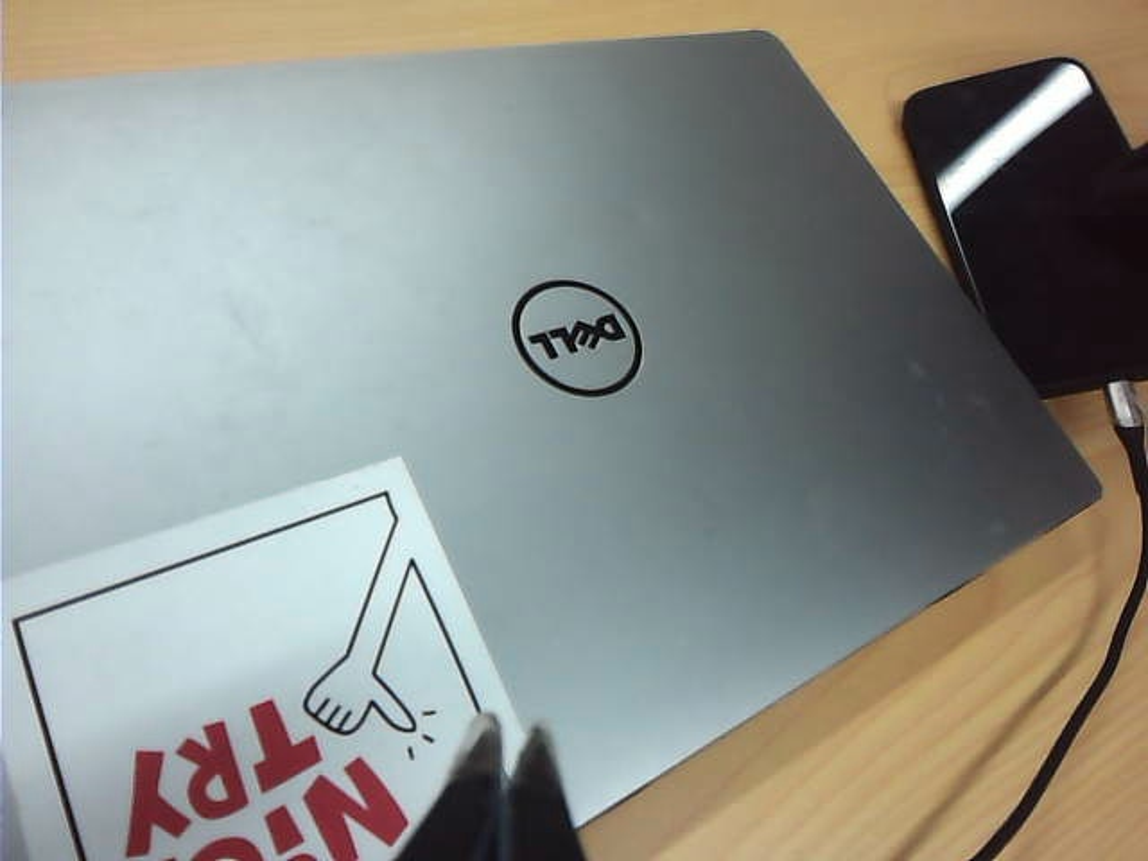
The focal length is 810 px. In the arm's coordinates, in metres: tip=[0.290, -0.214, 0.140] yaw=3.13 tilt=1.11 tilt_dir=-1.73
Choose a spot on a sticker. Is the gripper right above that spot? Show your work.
Sticker: pixel (253, 682)
Going straight down, the gripper lands at: (414, 847)
Gap right in the picture ~ -0.037 m
Gap up in the picture ~ 0.028 m
Picture right, in the arm's axes = (cos(yaw), sin(yaw)) = (cos(3.13), sin(3.13)) = (-1.000, 0.012)
Picture up, in the arm's axes = (-sin(yaw), cos(yaw)) = (-0.012, -1.000)
Move = gap right * picture right + gap up * picture up = -0.037 * (-1.000, 0.012) + 0.028 * (-0.012, -1.000) = (0.037, -0.028) m
Goal = tip + move = (0.290, -0.214) + (0.037, -0.028) = (0.327, -0.242) m
Distance to move = sqrt(0.037**2 + (-0.028)**2) = 0.046 m
Lined up (within 0.02 m)? 0.046 >= 0.02, so no
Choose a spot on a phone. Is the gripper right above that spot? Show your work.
Phone: pixel (1023, 151)
Going straight down, the gripper lands at: (414, 847)
Gap right in the picture ~ 0.224 m
Gap up in the picture ~ 0.284 m
Picture right, in the arm's axes = (cos(yaw), sin(yaw)) = (cos(3.13), sin(3.13)) = (-1.000, 0.012)
Picture up, in the arm's axes = (-sin(yaw), cos(yaw)) = (-0.012, -1.000)
Move = gap right * picture right + gap up * picture up = 0.224 * (-1.000, 0.012) + 0.284 * (-0.012, -1.000) = (-0.227, -0.281) m
Goal = tip + move = (0.290, -0.214) + (-0.227, -0.281) = (0.063, -0.495) m
Distance to move = sqrt((-0.227)**2 + (-0.281)**2) = 0.361 m
Lined up (within 0.02 m)? 0.361 >= 0.02, so no
